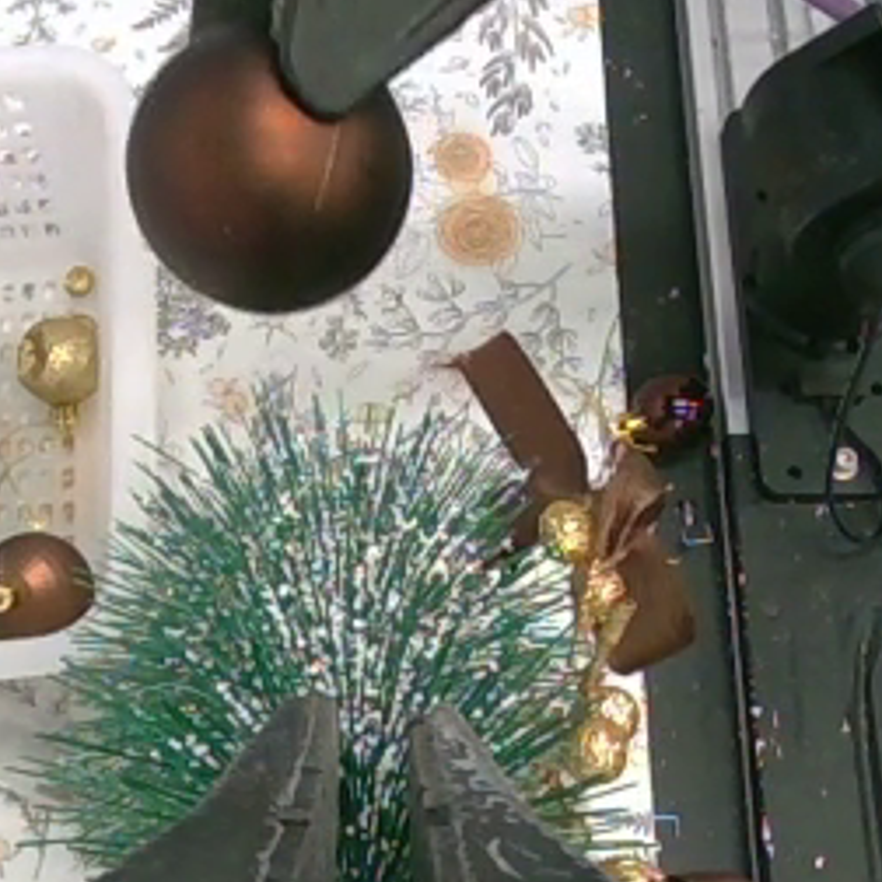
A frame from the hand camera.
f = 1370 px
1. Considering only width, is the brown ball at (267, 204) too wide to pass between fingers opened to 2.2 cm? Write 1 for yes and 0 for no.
1
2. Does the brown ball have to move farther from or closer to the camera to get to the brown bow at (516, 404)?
Farther.
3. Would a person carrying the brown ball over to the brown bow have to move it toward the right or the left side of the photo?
Right.
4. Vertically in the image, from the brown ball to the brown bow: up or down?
Down.
